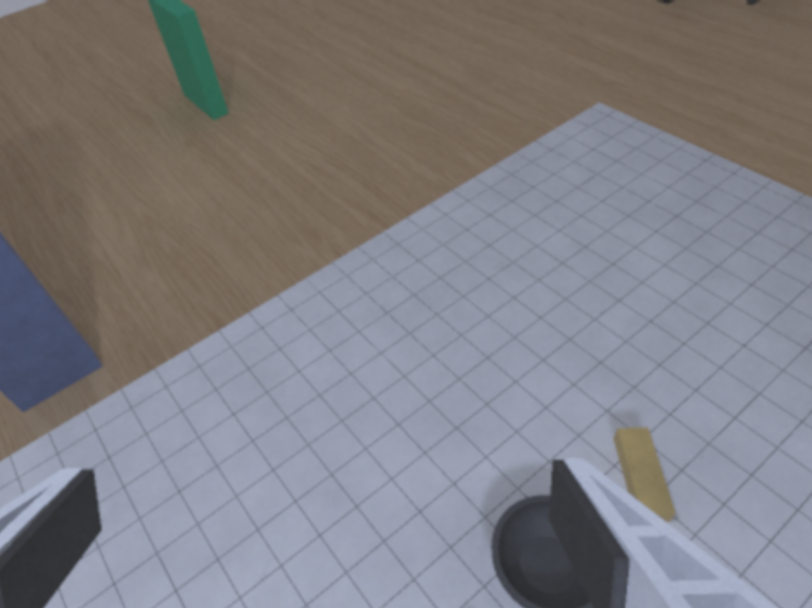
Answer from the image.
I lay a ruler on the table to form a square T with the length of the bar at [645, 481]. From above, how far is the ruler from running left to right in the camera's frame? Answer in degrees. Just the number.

3

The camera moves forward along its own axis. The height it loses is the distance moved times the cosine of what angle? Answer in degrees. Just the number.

41

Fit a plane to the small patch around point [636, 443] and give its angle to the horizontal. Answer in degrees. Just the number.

0

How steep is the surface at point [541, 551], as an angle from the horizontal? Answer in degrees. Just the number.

0

